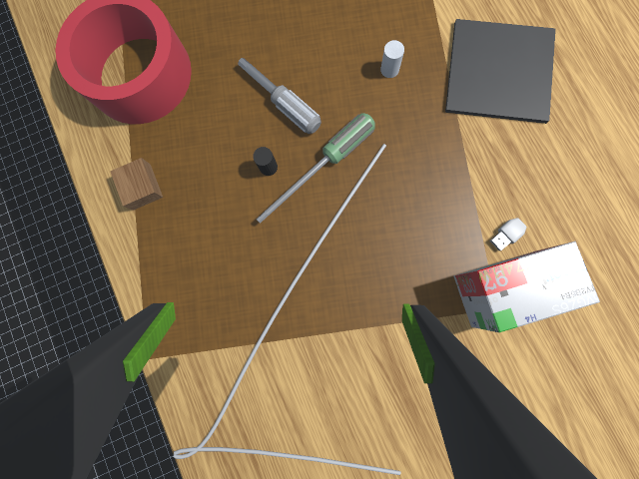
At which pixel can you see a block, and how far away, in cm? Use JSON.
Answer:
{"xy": [136, 184], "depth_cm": 36.3}

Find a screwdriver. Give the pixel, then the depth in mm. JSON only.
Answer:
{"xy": [286, 101], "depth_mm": 368}

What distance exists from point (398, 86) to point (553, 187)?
16.5 centimetres

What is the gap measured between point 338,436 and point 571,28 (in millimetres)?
423

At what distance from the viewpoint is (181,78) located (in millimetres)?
376

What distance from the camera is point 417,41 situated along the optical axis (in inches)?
15.35

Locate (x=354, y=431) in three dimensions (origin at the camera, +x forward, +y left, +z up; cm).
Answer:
(34.2, -2.9, -15.9)

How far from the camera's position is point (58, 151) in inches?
47.93

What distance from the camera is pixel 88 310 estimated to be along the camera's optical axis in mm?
1144

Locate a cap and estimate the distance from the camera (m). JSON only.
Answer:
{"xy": [265, 161], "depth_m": 0.349}

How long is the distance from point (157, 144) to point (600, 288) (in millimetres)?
413

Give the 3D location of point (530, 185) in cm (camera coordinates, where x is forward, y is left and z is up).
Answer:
(36.5, -18.7, 4.8)

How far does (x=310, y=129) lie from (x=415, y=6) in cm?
16.3

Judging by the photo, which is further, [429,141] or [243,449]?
[429,141]

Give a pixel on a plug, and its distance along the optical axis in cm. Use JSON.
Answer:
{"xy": [508, 234], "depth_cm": 35.0}

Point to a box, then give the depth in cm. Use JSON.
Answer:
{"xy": [526, 288], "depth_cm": 29.1}

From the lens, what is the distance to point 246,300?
1.187 ft

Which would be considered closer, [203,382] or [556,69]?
[203,382]

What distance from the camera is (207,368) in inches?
13.98

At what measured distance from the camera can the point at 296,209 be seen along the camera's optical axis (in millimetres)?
372

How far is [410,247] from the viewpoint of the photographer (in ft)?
1.19
